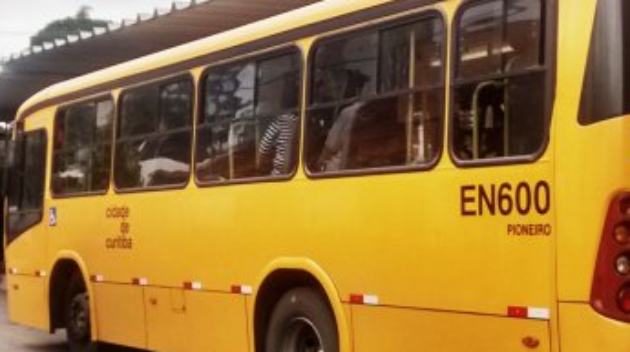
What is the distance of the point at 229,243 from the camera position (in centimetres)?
866

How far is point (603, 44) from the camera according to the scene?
5.75 m

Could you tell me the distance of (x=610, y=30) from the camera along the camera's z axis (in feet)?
18.9

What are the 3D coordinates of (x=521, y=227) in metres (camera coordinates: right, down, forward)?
(1.11, 0.27, 5.99)

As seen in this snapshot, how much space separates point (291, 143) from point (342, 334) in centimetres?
147

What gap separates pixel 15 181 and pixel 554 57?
838 cm

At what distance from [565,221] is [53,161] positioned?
24.3 feet

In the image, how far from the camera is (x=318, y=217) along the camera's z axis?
7.64 metres

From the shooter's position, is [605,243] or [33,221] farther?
[33,221]

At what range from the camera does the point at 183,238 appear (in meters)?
9.34

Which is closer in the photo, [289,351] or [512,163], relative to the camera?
[512,163]

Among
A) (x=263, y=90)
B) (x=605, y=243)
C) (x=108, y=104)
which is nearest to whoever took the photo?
(x=605, y=243)

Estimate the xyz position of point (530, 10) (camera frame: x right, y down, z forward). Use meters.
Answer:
(1.18, -0.91, 6.14)

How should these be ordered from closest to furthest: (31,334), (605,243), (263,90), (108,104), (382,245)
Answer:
(605,243)
(382,245)
(263,90)
(108,104)
(31,334)

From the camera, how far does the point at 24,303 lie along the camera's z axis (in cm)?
1235

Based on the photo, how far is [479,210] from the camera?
628 centimetres

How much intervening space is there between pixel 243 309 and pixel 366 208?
67.2 inches

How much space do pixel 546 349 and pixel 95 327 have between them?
608 cm

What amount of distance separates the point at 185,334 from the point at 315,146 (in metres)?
2.42

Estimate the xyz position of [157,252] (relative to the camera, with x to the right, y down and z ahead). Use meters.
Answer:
(-1.35, 0.66, 9.76)

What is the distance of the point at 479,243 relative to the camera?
6.26 metres

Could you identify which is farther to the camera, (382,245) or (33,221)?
(33,221)

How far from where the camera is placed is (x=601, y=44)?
5.75 m
